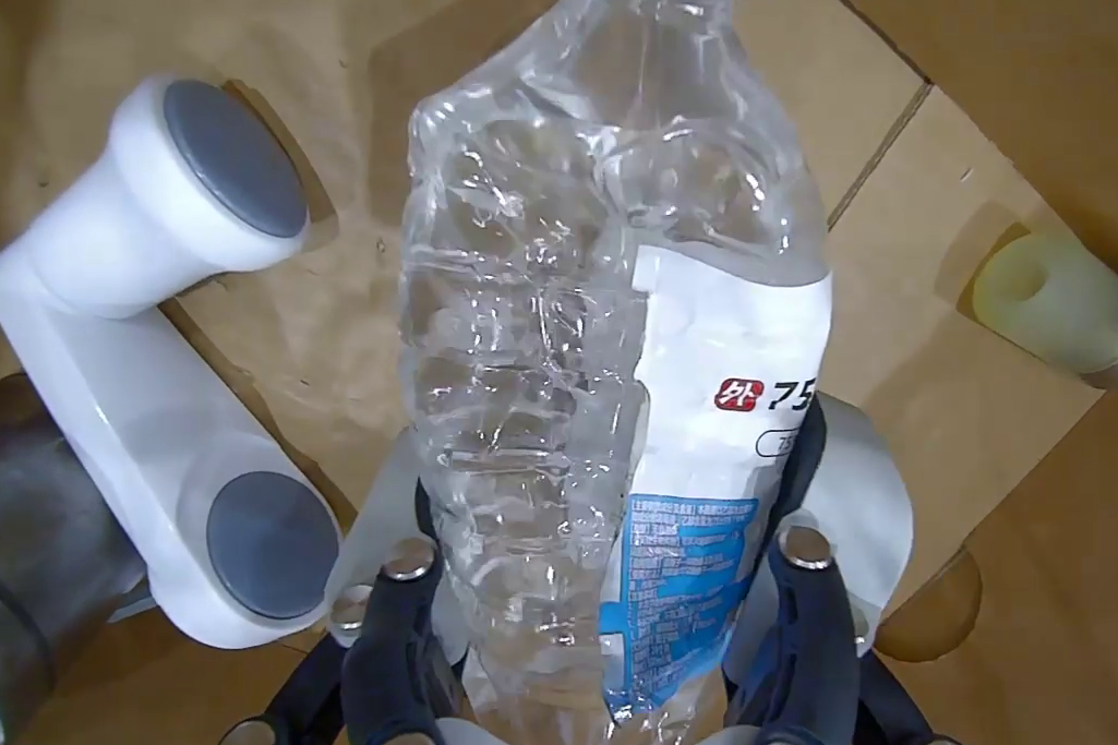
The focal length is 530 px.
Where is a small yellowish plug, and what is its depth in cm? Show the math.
Position in the image: (1059, 309)
Edges: (1034, 356), (1110, 268)
Span in pixels = √((1110 - 1034)² + (356 - 268)²) = 116 px
Actual span ≈ 2.6 cm
Distance from the camera = focal length × actual span / span in pixels = 530 × 2.6 / 116 = 11.9 cm
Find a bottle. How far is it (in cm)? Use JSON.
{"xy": [601, 350], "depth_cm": 7.9}
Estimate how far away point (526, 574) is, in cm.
9.3
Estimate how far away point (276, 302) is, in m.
0.115
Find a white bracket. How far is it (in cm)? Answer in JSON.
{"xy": [143, 319], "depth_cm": 10.1}
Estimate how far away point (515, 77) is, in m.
0.070
